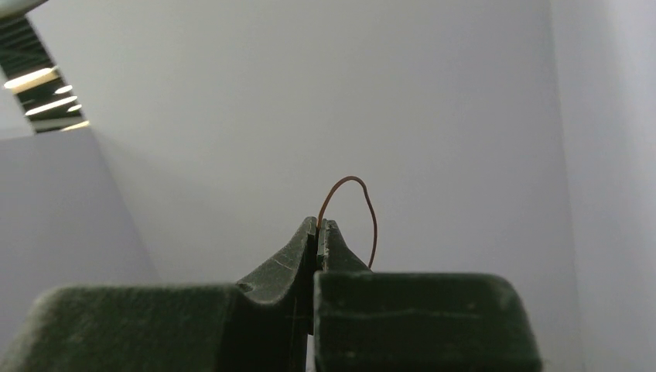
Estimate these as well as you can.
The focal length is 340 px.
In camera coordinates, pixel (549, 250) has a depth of 73 cm.
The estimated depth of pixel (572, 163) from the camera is 64 cm.
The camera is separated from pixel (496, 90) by 66 cm.
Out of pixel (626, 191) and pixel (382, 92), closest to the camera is pixel (626, 191).
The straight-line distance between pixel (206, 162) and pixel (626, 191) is 88 cm.
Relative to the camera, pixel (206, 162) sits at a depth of 91 cm.
